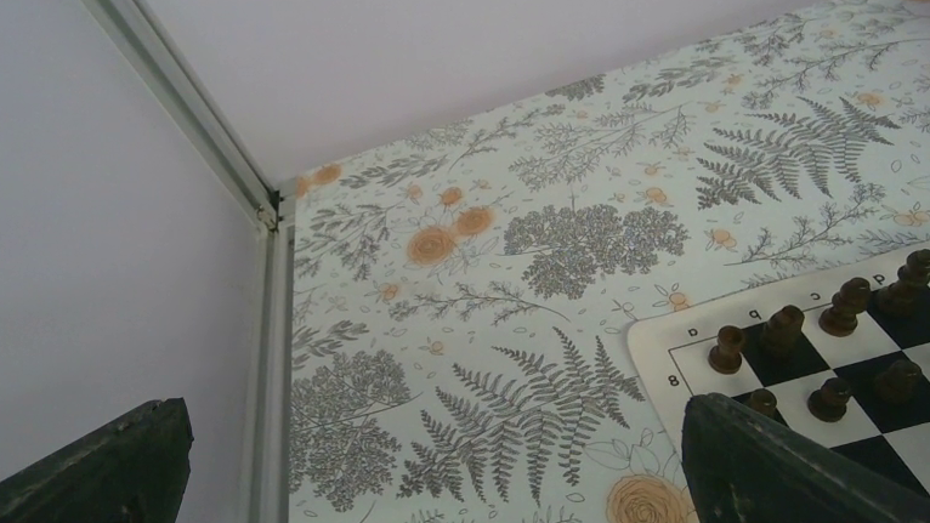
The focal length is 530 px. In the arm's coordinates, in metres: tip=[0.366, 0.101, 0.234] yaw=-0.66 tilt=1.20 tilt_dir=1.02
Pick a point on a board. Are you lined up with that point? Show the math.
Board: pixel (884, 436)
Going straight down, the gripper lands: below the image
Gap right in the image ~ 0.172 m
Gap up in the image ~ 0.066 m
Image right, in the arm's axes = (cos(yaw), sin(yaw)) = (cos(-0.66), sin(-0.66)) = (0.790, -0.613)
Image up, in the arm's axes = (-sin(yaw), cos(yaw)) = (0.613, 0.790)
Move = gap right * image right + gap up * image up = 0.172 * (0.790, -0.613) + 0.066 * (0.613, 0.790) = (0.176, -0.053) m
Goal = tip + move = (0.366, 0.101) + (0.176, -0.053) = (0.542, 0.048) m
Distance to move = sqrt(0.176**2 + (-0.053)**2) = 0.184 m
Lined up (within 0.02 m)? 0.184 >= 0.02, so no
